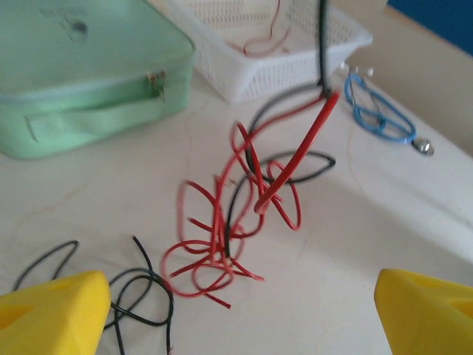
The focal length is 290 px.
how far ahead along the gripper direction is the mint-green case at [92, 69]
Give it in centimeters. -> 25.9 centimeters
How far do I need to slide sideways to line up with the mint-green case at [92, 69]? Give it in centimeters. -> left by 15.9 centimeters
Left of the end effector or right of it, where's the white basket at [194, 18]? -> left
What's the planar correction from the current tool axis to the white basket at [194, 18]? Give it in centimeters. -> left by 6.4 centimeters and up by 9.7 centimeters
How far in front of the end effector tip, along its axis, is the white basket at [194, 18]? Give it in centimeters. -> 39.0 centimeters
